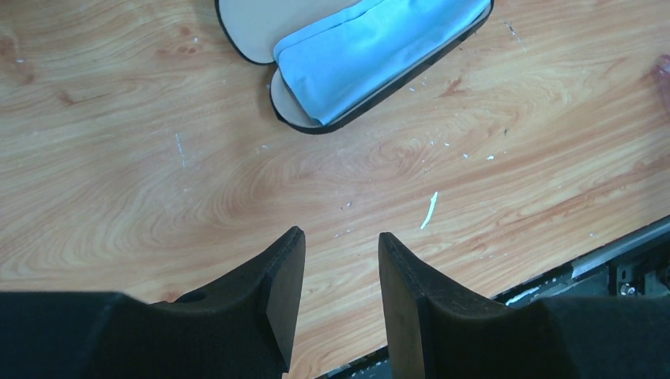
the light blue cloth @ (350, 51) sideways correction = Right by 0.4 cm
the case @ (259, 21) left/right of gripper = Left
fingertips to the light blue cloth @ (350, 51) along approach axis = 13.3 cm
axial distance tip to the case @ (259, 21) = 13.9 cm
